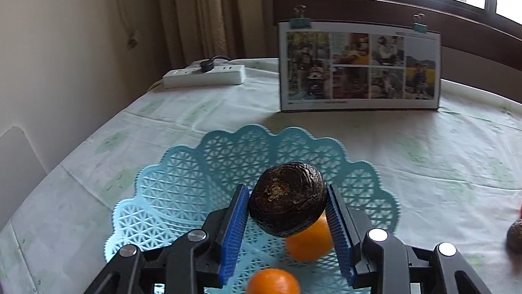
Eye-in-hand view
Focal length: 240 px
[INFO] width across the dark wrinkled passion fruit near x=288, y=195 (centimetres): 4.1
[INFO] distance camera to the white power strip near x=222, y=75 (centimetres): 46.8
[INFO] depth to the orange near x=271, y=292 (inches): 4.9
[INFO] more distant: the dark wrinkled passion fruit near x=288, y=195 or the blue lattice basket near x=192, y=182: blue lattice basket
